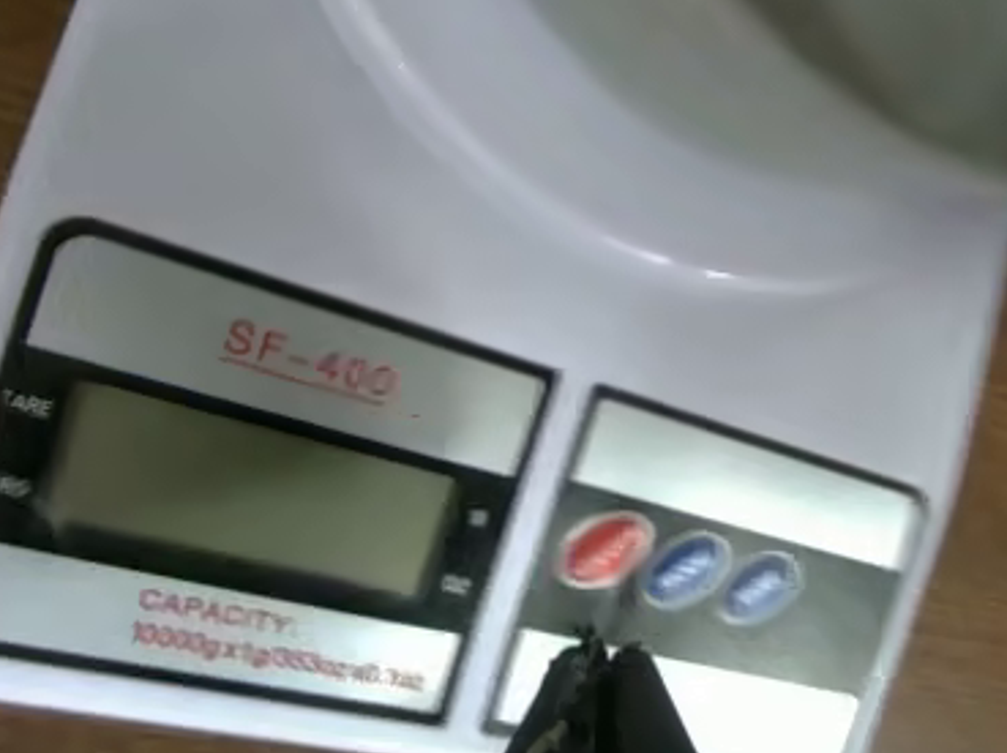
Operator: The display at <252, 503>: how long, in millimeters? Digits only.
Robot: 50
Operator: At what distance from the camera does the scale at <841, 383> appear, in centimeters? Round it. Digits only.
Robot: 15
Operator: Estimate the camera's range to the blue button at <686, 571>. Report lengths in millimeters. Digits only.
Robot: 144
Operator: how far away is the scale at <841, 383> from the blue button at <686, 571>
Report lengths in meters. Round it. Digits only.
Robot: 0.04
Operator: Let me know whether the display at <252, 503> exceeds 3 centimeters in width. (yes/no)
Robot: No.
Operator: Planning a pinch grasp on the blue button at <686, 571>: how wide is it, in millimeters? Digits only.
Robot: 15
